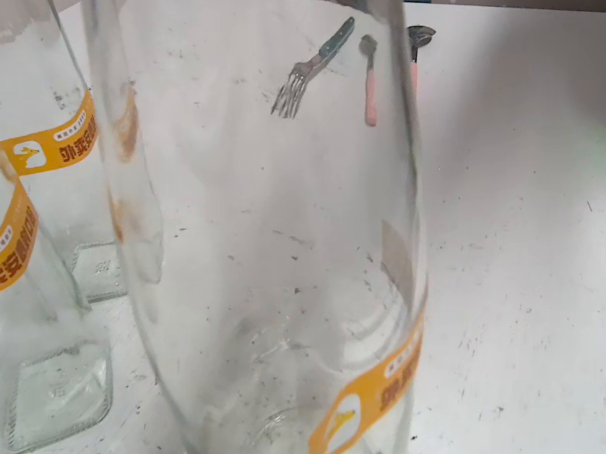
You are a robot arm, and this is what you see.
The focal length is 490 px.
Which is further off, point (x=16, y=238) or point (x=31, y=118)?
Answer: point (x=31, y=118)
what is distance of point (x=108, y=289) to the camera
Give it in millimeters.
Answer: 299 millimetres
Quick one: depth of point (x=505, y=90)? Give it in millimeters.
Answer: 418 millimetres
Of point (x=111, y=416) and point (x=443, y=24), which is a longer way from the camera?
Answer: point (x=443, y=24)
How much distance separates the camera from point (x=8, y=250)? Give it in millimeters.
Answer: 172 millimetres
